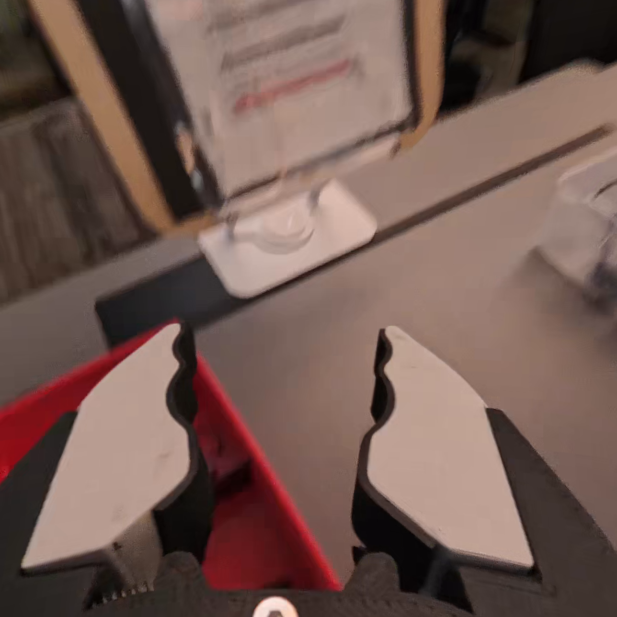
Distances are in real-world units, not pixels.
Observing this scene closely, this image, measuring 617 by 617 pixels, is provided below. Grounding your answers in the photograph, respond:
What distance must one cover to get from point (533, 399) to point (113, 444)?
1.426 ft

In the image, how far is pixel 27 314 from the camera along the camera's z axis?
0.493 metres

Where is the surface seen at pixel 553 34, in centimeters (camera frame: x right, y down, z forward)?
(48.9, -54.3, 89.1)

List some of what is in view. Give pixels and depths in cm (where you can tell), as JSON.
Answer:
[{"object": "red bin", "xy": [265, 535], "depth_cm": 32.9}, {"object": "white stand", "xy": [290, 242], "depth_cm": 54.3}, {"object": "clear plastic tub", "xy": [604, 262]}]

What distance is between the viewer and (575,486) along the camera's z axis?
354mm

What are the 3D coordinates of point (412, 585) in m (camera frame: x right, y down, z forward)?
(0.018, 0.050, 0.064)

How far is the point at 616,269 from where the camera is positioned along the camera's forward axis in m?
0.440

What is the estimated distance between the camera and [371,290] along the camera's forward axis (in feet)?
1.638

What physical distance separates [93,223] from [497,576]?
6.387 feet

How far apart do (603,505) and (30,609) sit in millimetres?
446

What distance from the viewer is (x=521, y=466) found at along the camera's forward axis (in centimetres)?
7.5

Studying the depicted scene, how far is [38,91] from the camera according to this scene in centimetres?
224.5

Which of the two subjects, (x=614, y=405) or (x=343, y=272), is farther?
(x=343, y=272)

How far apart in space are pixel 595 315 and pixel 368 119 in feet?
1.108

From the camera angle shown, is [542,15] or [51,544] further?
[542,15]

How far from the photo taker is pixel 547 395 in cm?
40.8

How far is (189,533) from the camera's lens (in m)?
0.067

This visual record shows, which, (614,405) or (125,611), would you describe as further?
(614,405)
